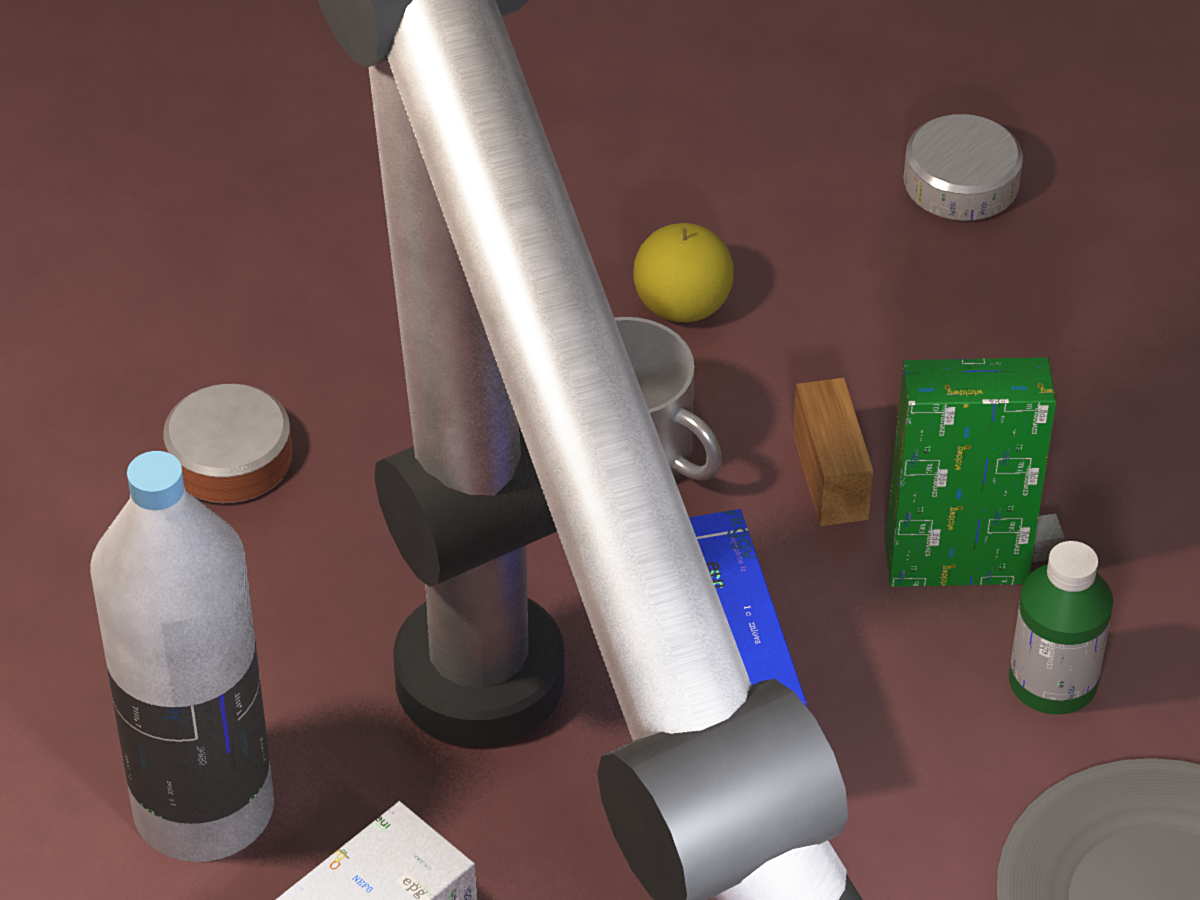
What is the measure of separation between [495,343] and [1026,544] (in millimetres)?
610

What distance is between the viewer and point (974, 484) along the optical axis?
2099 millimetres

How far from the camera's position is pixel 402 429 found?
226.6cm

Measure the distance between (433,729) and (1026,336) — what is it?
0.540 meters

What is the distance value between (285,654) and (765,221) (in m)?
0.518

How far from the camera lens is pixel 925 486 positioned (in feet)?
6.885

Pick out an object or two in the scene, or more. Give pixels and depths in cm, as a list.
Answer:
- block [832,452]: 218.6 cm

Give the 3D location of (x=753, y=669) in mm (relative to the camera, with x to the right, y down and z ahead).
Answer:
(93, 134, 2008)

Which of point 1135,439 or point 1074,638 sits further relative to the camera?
point 1135,439

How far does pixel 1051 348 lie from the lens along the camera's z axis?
2319mm

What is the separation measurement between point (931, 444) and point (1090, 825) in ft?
0.839

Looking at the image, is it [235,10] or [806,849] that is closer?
[806,849]

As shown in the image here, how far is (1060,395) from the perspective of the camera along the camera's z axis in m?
2.289

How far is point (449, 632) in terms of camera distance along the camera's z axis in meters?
2.039

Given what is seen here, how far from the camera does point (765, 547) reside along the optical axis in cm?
219.6

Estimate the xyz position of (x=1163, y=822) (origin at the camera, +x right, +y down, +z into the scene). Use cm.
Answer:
(34.8, 23.0, 204.0)

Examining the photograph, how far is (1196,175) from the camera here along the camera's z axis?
2.439m

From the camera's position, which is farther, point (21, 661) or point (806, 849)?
point (21, 661)
